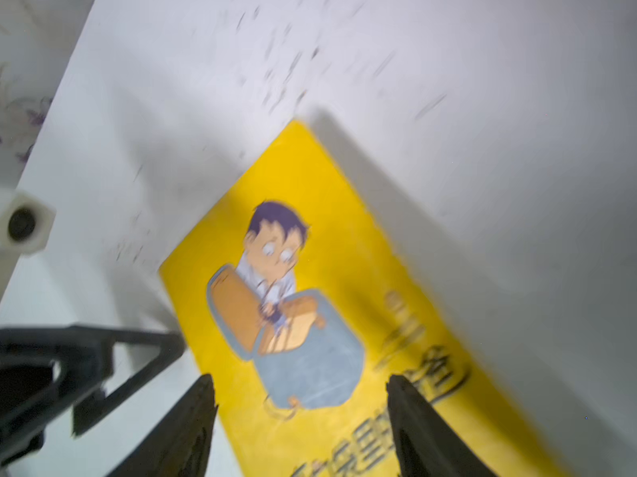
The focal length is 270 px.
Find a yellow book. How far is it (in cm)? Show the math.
Position in the image: (307, 316)
Opposite edges: (232, 444), (427, 299)
Size in the image = √((427 - 232)² + (444 - 299)²) = 243 px
Actual size ≈ 13.4 cm
Distance = focal length × actual size / size in the image = 270 × 13.4 / 243 = 14.9 cm
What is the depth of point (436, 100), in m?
0.14
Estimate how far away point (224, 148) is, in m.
0.20
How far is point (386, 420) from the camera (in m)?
0.12
